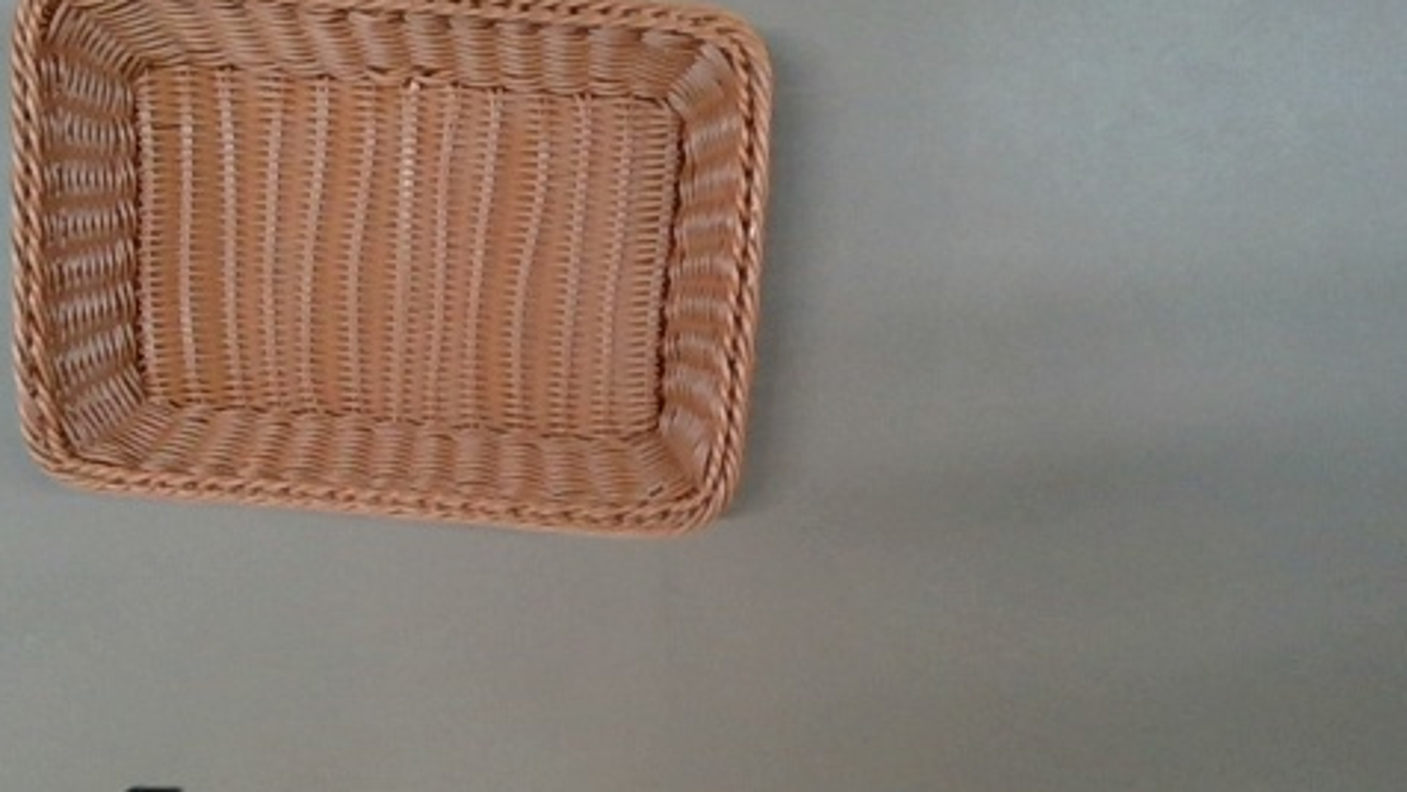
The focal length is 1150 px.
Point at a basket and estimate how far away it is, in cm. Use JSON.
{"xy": [388, 246], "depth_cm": 58.7}
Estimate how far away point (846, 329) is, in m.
0.592
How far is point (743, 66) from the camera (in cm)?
51.8
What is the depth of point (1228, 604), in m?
0.614
